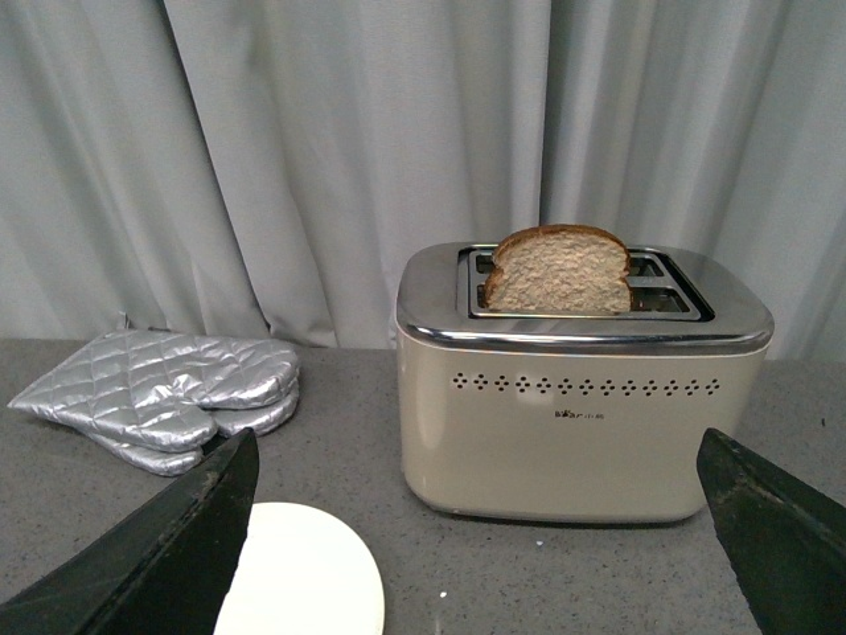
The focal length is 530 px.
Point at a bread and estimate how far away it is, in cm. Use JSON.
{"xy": [561, 270], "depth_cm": 34.2}
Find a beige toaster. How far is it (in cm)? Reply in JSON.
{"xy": [583, 396], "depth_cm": 33.7}
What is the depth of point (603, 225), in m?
0.584
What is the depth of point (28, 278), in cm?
62.0
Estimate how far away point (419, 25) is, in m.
0.449
